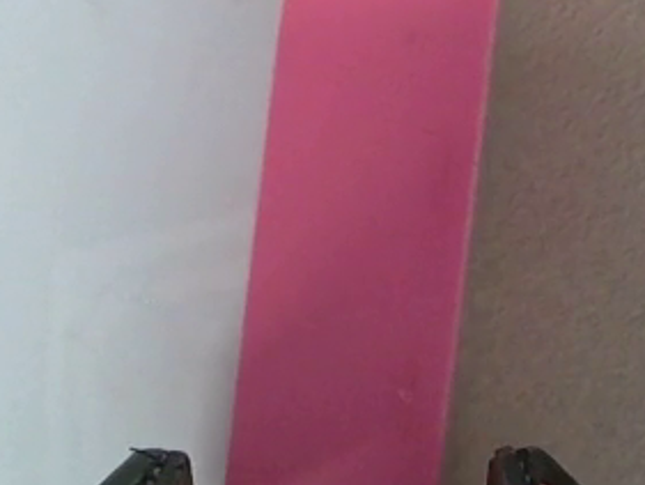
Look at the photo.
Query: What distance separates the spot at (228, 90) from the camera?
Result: About 10.5 centimeters from the camera.
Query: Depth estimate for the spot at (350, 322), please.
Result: 8.6 centimeters from the camera.
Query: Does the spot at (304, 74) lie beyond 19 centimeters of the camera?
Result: No.
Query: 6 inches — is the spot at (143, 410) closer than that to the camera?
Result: Yes.
